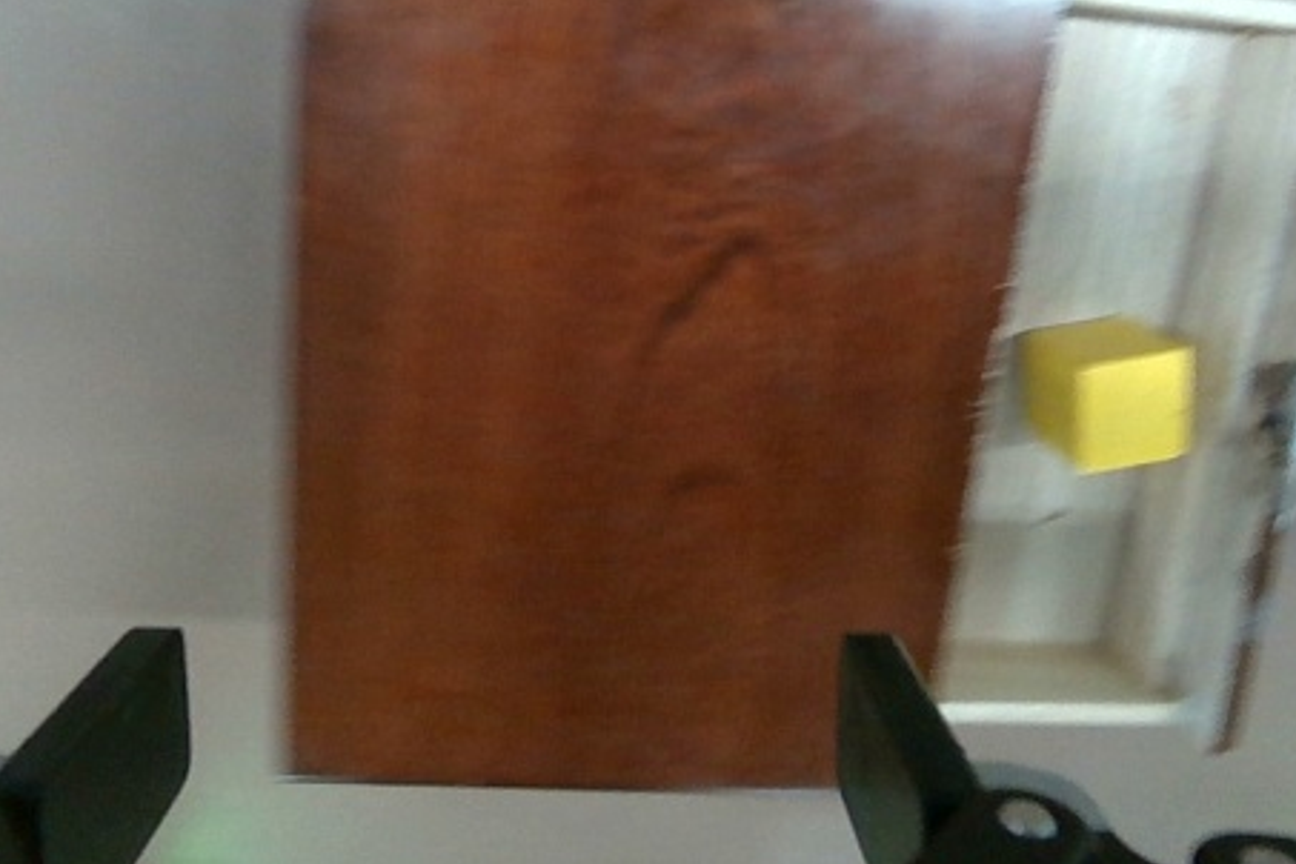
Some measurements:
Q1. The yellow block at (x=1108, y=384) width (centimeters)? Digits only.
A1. 6.9

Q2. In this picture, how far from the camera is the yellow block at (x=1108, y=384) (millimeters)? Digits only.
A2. 458

